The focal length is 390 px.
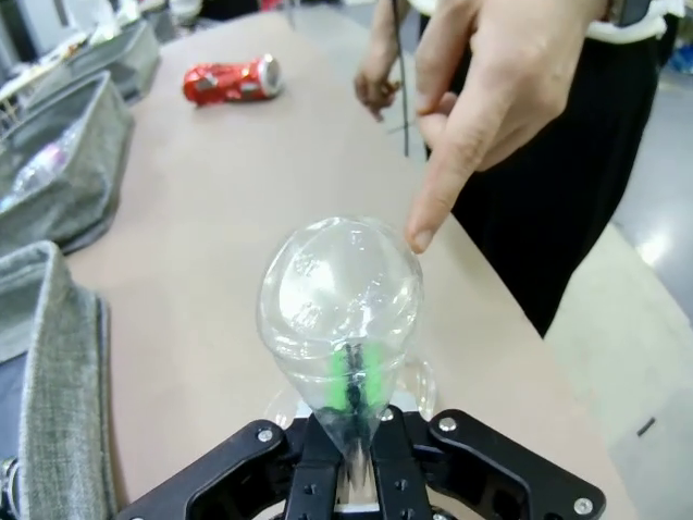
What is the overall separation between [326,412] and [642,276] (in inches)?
59.17

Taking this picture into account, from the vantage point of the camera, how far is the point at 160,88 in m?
0.58

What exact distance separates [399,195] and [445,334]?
12.8 centimetres

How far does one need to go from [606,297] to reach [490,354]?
3.970 ft

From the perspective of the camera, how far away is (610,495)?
14.7cm

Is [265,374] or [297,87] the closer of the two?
[265,374]

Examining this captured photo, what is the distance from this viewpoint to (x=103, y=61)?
69.5 centimetres

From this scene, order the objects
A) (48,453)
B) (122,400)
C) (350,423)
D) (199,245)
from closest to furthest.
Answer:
(350,423) < (48,453) < (122,400) < (199,245)

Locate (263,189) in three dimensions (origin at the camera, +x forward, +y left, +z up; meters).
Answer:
(0.340, 0.072, 0.061)

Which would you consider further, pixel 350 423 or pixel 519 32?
pixel 519 32

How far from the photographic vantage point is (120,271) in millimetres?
299

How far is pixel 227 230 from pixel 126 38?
2.309 feet

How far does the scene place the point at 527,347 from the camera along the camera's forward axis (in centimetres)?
21.3

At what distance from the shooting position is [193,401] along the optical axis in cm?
21.7

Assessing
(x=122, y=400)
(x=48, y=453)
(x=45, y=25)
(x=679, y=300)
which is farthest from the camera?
(x=45, y=25)

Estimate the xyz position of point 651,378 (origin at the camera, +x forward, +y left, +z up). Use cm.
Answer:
(92.3, -93.1, -35.3)

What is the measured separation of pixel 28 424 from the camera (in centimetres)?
13.3

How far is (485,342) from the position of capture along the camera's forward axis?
22.0 cm

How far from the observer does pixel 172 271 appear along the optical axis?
0.29 meters

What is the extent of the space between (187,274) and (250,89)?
10.53 inches

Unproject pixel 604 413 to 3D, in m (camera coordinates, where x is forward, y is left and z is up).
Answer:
(0.898, -0.728, -0.428)

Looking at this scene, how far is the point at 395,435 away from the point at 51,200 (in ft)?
1.16
